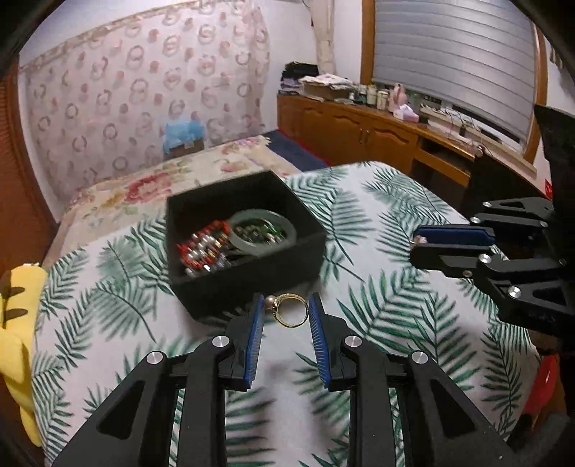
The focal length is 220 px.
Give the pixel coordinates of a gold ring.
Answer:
(290, 309)

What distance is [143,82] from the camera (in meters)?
1.143

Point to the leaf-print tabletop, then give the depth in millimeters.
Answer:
(377, 323), 174 millimeters

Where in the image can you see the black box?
[248, 241]

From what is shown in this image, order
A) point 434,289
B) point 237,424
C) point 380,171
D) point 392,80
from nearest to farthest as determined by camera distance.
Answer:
point 237,424 → point 434,289 → point 380,171 → point 392,80

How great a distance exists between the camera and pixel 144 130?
1.422 meters

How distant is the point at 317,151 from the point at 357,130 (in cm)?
50.0

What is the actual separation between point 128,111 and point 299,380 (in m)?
2.092

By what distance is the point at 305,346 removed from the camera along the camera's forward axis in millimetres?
163

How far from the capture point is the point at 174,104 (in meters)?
1.445

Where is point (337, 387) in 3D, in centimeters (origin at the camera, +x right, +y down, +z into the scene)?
(1.8, 5.1, 6.6)

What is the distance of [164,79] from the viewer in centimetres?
124.4

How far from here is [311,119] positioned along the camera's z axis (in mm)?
1669

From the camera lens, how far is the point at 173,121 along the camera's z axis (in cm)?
153.8

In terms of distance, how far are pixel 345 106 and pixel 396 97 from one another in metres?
0.389

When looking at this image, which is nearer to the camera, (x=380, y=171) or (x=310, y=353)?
(x=310, y=353)

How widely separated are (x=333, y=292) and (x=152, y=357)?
0.165 metres

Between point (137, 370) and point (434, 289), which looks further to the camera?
point (434, 289)

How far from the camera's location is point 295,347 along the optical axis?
0.531ft

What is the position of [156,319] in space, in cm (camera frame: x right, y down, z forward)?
(-12.1, 7.0, 17.2)
